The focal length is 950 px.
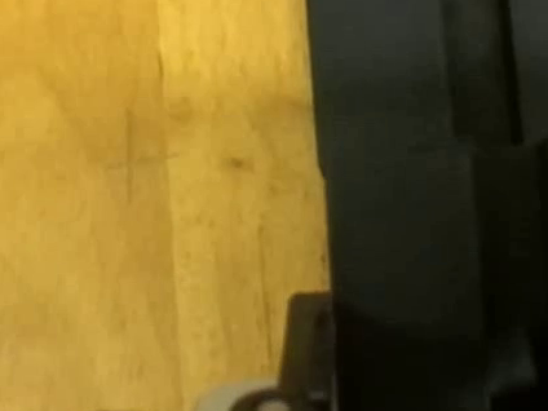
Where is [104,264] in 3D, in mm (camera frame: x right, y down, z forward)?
(-34, 12, 192)

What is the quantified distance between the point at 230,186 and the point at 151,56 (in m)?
0.03

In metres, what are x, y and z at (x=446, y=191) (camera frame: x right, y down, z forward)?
(0.027, -0.002, 0.149)

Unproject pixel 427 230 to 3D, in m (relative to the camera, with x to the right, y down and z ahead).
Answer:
(0.024, 0.004, 0.149)

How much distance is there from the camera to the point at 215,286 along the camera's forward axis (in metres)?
0.19

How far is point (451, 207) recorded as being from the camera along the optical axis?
0.488 feet

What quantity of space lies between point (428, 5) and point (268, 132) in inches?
1.60

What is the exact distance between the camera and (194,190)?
192 millimetres

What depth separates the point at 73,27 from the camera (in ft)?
0.66

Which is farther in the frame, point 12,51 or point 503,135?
point 12,51

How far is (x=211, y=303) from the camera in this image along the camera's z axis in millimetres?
188

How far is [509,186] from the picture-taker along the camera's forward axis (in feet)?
0.51

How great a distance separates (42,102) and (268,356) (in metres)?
0.07

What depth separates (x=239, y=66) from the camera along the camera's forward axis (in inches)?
7.67

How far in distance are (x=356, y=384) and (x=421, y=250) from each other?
0.078ft

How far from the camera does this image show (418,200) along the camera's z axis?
0.491 ft

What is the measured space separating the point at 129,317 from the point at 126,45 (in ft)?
0.18

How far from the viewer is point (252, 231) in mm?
189
